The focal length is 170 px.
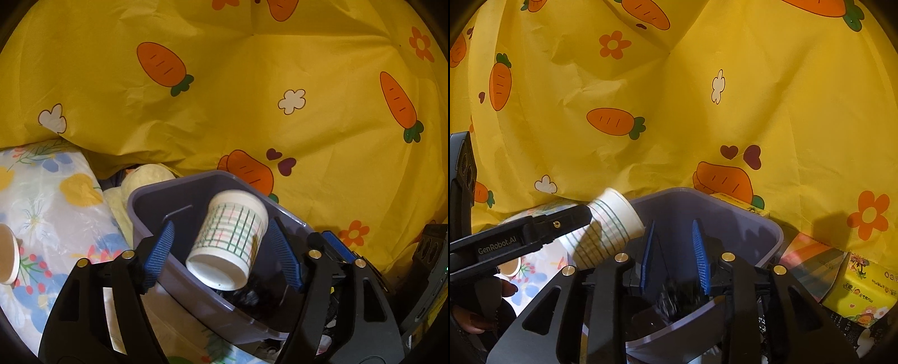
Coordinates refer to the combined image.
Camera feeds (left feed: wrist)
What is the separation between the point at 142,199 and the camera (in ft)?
0.593

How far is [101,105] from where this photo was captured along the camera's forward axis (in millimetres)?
250

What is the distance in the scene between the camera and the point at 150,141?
395 mm

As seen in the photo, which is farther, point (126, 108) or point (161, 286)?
point (126, 108)

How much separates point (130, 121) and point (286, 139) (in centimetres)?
35.0

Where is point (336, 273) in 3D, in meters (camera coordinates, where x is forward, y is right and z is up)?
(0.065, 0.061, -0.051)

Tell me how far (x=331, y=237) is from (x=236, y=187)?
208mm

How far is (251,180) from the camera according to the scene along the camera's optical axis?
44.3 cm

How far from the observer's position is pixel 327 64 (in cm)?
25.6

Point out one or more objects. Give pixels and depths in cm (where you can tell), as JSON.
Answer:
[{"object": "yellow carrot-print cloth", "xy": [252, 98], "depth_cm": 37.2}, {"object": "floral plastic sheet", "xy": [56, 210]}, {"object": "open purple bin", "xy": [168, 193], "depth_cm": 22.1}]

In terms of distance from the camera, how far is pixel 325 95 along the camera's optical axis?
0.918 feet

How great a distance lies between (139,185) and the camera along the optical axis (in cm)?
28.8

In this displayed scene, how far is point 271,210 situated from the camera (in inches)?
11.98

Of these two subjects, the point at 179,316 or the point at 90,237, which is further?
the point at 90,237

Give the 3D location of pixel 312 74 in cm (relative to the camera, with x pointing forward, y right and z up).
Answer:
(28.4, 19.7, 22.9)

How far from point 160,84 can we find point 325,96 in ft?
1.184

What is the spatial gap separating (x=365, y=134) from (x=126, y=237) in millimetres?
479

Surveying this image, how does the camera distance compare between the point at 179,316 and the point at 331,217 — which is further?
the point at 331,217
